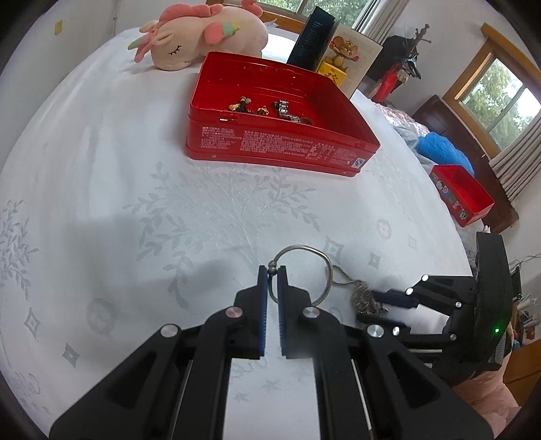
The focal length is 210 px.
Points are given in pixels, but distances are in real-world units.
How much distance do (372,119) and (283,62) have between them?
12.91 inches

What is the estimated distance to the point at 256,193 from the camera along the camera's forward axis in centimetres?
22.0

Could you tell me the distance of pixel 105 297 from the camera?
0.410ft

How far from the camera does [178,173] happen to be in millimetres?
204

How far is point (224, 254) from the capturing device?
0.179m

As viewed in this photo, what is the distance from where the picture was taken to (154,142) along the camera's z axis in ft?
0.700

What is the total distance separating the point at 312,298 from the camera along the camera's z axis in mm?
184

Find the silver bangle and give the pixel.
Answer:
[302,272]

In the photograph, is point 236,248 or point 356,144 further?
point 356,144

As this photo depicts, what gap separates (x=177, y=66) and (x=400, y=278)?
54.4 cm

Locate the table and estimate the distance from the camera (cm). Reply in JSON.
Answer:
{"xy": [101, 202], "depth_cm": 15.9}

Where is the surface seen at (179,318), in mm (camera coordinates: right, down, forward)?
(-73, 76, 141)

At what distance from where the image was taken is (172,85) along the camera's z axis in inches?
11.22

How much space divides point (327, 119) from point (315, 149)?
0.554 ft

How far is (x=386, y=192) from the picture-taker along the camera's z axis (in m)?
0.310

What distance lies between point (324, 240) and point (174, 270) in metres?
0.153

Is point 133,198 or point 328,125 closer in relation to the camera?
point 133,198

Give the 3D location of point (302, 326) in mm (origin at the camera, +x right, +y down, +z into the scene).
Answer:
(12, 41, 73)

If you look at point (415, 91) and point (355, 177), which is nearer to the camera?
point (355, 177)
